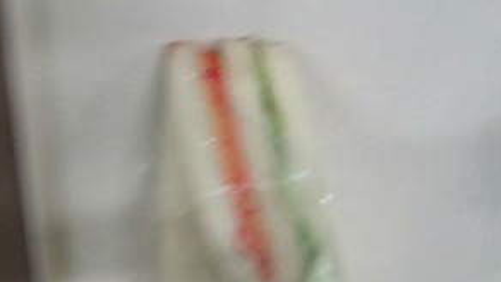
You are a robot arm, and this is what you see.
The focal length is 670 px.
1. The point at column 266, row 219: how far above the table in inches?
Its height is 1.9 inches.
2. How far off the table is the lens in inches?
The camera is at 10.5 inches.
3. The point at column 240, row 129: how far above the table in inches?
Its height is 1.2 inches.
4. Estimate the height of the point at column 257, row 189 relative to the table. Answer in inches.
It's 1.7 inches up.
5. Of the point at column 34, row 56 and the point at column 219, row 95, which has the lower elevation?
The point at column 34, row 56 is lower.
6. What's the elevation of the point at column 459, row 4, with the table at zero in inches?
It's 0.0 inches up.
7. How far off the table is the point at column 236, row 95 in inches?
It's 0.9 inches up.
